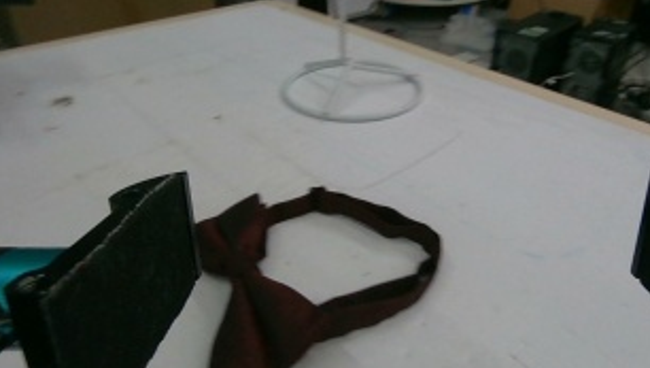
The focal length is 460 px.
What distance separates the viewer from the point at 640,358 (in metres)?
0.202

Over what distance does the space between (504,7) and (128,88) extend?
3.049 metres

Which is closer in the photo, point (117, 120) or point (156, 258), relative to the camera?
point (156, 258)

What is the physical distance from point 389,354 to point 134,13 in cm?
203.1

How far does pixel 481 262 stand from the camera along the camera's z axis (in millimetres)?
258

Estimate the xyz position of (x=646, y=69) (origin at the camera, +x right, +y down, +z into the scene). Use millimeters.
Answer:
(1598, -569, 2136)

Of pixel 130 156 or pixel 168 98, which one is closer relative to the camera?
pixel 130 156

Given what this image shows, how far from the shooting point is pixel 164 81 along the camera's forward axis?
484 millimetres

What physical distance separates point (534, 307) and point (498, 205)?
8.5 centimetres

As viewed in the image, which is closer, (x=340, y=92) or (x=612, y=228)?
(x=612, y=228)

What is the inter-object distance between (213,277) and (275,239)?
4.2cm

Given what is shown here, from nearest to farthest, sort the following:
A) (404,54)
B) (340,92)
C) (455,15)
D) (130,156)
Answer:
(130,156) < (340,92) < (404,54) < (455,15)

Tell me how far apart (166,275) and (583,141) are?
0.369 meters

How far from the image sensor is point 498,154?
350 millimetres

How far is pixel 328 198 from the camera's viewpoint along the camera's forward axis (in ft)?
0.969

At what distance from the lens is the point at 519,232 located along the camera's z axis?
275mm

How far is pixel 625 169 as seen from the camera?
0.326 meters

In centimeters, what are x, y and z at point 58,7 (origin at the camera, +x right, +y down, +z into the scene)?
(-98.6, -65.7, 177.7)

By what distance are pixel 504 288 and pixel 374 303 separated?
0.242ft

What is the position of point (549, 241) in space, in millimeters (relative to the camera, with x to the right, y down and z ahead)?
(135, 35, 268)

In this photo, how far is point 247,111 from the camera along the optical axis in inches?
16.58

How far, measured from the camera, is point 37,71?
517 millimetres

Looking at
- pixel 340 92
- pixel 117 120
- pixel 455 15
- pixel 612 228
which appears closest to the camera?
pixel 612 228
